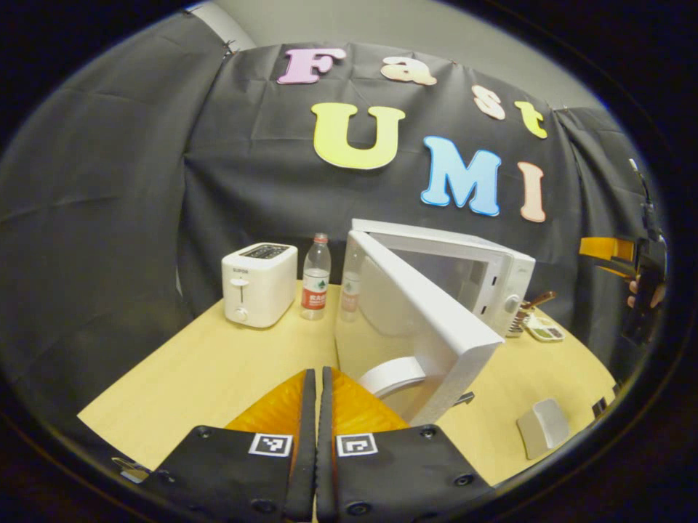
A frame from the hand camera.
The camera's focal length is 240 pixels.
Camera distance of the surface at (251, 160)? No need to be exact.
The z-distance from the camera to the surface at (251, 160) is 709 millimeters.

quick q: the surface at (490, 401) under 120 millimeters from the cam? (yes/no)
no

From this vantage point, how far off is the surface at (322, 158)? No need to be exact.
Looking through the camera, the surface at (322, 158) is about 732 millimeters away.

